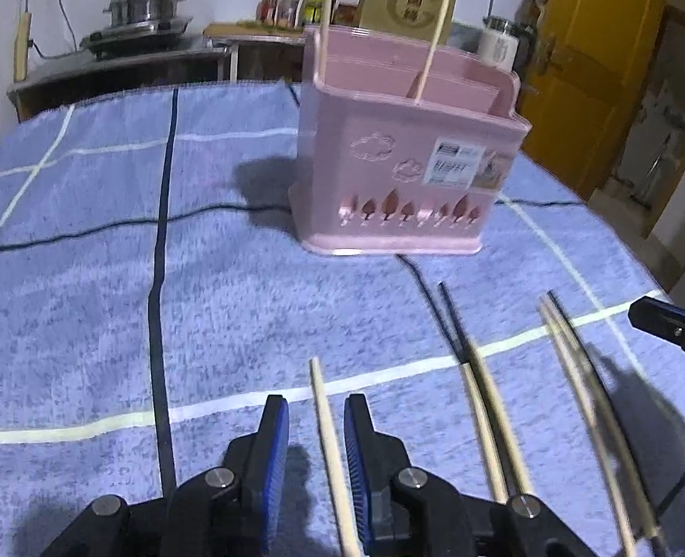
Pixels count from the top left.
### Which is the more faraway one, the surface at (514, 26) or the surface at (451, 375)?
the surface at (514, 26)

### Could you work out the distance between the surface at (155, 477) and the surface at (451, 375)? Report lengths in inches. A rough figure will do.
6 inches

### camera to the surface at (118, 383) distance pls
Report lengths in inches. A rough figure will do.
6 inches

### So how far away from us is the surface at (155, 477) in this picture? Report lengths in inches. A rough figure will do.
5 inches

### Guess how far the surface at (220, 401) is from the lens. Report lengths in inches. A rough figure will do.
6 inches

